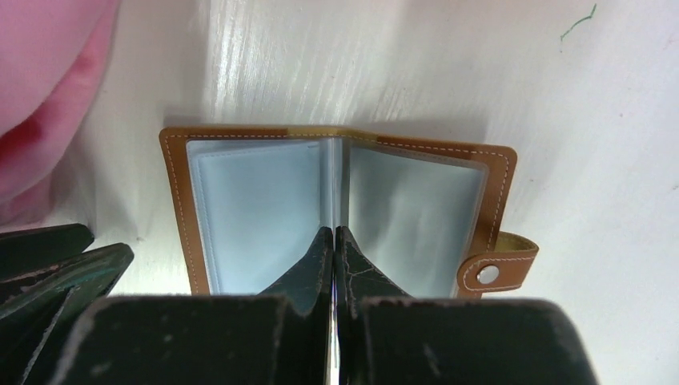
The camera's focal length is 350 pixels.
1. Which is the far one, the spot at pixel 575,301 or the spot at pixel 222,226?
A. the spot at pixel 575,301
B. the spot at pixel 222,226
A
2. Checking: how far is the spot at pixel 209,162 from the spot at pixel 575,301?
A. 58 cm
B. 22 cm
C. 36 cm
D. 14 cm
B
3. Is the spot at pixel 504,285 nearer than 30 cm to the camera or not?
A. Yes
B. No
A
4. whether the spot at pixel 604,292 is farther from the viewer than the spot at pixel 209,162
A. Yes
B. No
A
